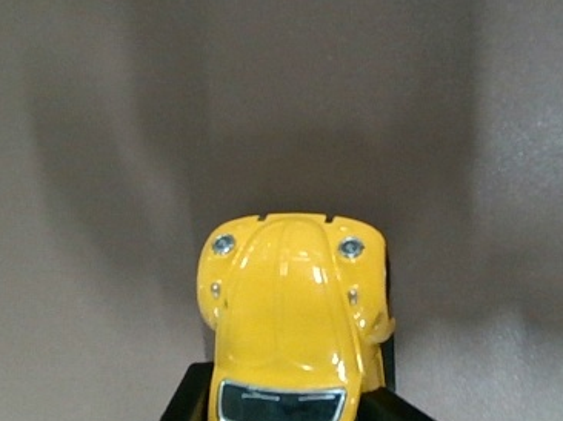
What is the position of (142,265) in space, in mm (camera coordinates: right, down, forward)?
(-38, 15, 168)

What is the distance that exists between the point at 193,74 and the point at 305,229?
48 mm

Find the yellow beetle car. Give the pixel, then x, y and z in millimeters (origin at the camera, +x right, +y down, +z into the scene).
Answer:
[286, 334], at (1, 27, 133)

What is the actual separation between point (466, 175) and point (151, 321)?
96 mm

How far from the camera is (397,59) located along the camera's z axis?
13.4 cm

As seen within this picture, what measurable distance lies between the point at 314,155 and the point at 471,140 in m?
0.038

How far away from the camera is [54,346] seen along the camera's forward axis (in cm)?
18.4

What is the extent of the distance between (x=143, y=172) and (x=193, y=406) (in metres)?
0.060

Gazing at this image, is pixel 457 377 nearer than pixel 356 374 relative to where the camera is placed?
No

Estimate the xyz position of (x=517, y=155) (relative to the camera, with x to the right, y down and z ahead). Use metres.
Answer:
(0.055, -0.013, 0.134)

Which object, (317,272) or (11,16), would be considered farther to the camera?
(11,16)

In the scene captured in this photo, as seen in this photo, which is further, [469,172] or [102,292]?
[102,292]

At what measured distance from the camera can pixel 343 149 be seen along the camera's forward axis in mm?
144

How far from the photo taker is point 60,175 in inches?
6.53

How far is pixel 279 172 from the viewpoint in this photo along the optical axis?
0.491ft

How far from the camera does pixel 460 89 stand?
13.3 centimetres

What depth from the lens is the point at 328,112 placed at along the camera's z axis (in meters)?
0.142

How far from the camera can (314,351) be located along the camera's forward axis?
131mm
